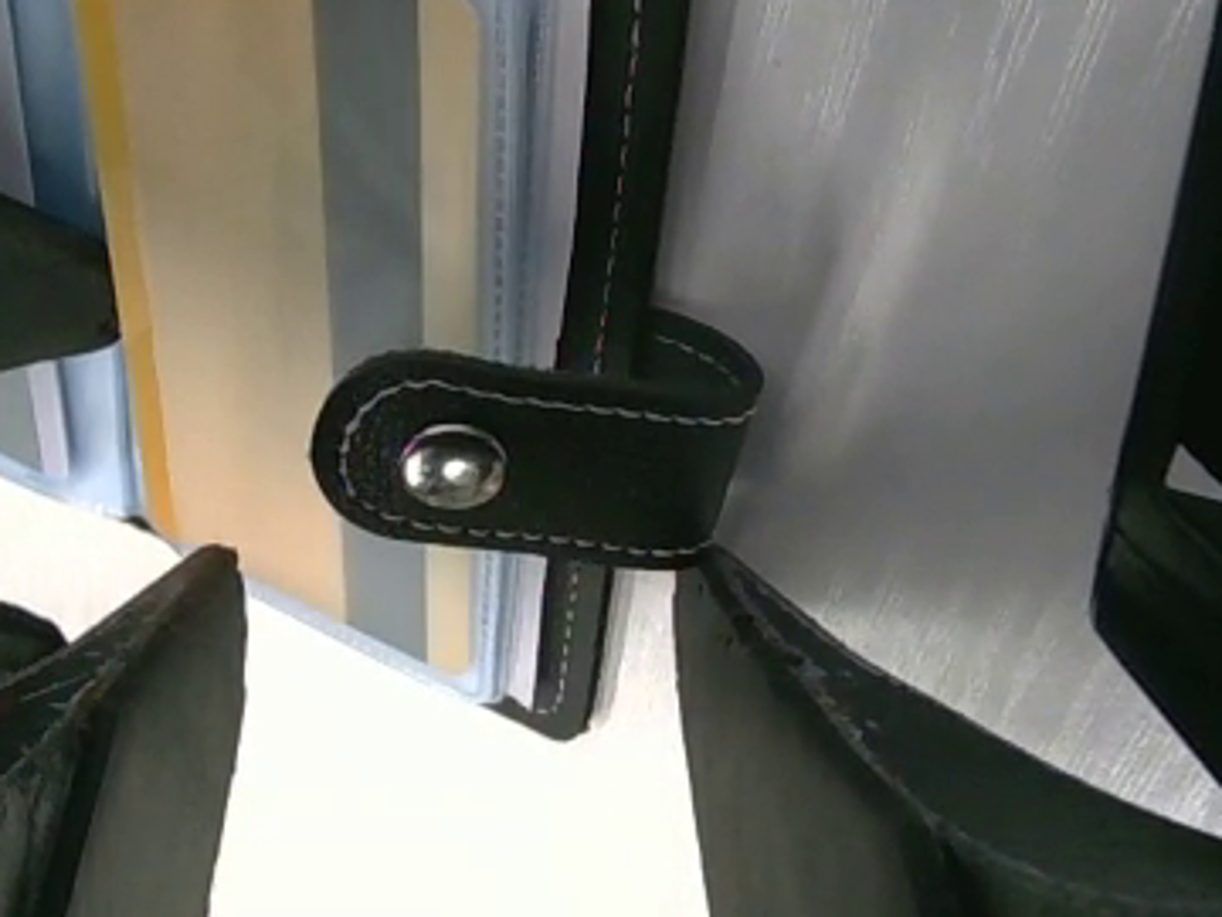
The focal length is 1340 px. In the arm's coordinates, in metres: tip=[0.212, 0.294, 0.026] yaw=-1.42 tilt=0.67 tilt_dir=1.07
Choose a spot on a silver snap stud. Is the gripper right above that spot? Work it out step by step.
Silver snap stud: at (453, 463)
Spot straight below the gripper: (483, 552)
Error right in the picture ≈ 0.009 m (measured parallel to the ground, though from here the point appears left of the landing spot)
Error up in the picture ≈ 0.025 m
Picture right, in the arm's axes = (cos(yaw), sin(yaw)) = (cos(-1.42), sin(-1.42)) = (0.150, -0.989)
Picture up, in the arm's axes = (-sin(yaw), cos(yaw)) = (0.989, 0.150)
Move = error right * picture right + error up * picture up = 0.009 * (0.150, -0.989) + 0.025 * (0.989, 0.150) = (0.026, -0.005) m
Goal = tip + move = (0.212, 0.294) + (0.026, -0.005) = (0.238, 0.289) m
Length of the move = sqrt(0.026^2 + (-0.005)^2) = 0.026 m
Lined up (within 0.02 m)? 0.026 >= 0.02, so no
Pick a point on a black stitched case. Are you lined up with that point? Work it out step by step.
Black stitched case: at (619, 433)
Spot straight below the gripper: (483, 552)
Error right in the picture ≈ 0.021 m
Error up in the picture ≈ 0.027 m
Picture right, in the arm's axes = (cos(yaw), sin(yaw)) = (cos(-1.42), sin(-1.42)) = (0.150, -0.989)
Picture up, in the arm's axes = (-sin(yaw), cos(yaw)) = (0.989, 0.150)
Move = error right * picture right + error up * picture up = 0.021 * (0.150, -0.989) + 0.027 * (0.989, 0.150) = (0.030, -0.017) m
Goal = tip + move = (0.212, 0.294) + (0.030, -0.017) = (0.242, 0.277) m
Length of the move = sqrt(0.030^2 + (-0.017)^2) = 0.034 m
Lined up (within 0.02 m)? 0.034 >= 0.02, so no
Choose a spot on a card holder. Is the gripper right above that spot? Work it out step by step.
Card holder: at (371, 83)
Spot straight below the gripper: (483, 552)
Error right in the picture ≈ -0.011 m
Error up in the picture ≈ 0.053 m
Picture right, in the arm's axes = (cos(yaw), sin(yaw)) = (cos(-1.42), sin(-1.42)) = (0.150, -0.989)
Picture up, in the arm's axes = (-sin(yaw), cos(yaw)) = (0.989, 0.150)
Move = error right * picture right + error up * picture up = -0.011 * (0.150, -0.989) + 0.053 * (0.989, 0.150) = (0.051, 0.019) m
Goal = tip + move = (0.212, 0.294) + (0.051, 0.019) = (0.263, 0.313) m
Length of the move = sqrt(0.051^2 + 0.019^2) = 0.054 m
Lined up (within 0.02 m)? 0.054 >= 0.02, so no
